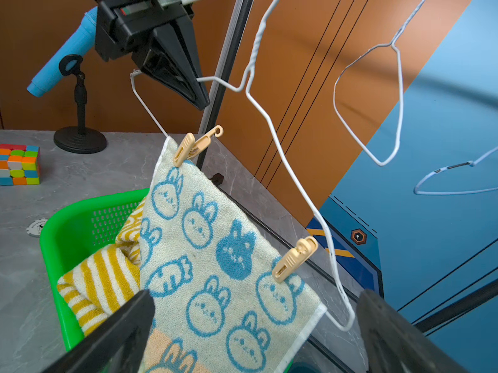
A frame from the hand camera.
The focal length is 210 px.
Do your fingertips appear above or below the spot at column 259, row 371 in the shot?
above

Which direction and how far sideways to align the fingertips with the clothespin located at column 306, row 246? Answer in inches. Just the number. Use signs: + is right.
2

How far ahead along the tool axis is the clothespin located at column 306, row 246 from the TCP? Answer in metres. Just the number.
0.08

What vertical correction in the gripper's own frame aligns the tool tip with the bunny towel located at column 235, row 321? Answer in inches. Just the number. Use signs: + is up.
-6

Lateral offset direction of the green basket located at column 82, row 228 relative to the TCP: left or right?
left

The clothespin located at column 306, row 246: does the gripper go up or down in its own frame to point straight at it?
down

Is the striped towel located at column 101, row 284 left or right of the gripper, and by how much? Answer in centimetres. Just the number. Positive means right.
-18

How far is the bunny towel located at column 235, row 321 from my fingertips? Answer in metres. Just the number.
0.17

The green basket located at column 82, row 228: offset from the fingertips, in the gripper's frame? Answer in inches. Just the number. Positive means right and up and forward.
-12, -5, 9

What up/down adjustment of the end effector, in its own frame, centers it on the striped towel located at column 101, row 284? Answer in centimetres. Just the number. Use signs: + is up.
-12

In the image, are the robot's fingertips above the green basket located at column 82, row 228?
no

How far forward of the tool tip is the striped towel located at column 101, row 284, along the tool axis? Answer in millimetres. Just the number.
105

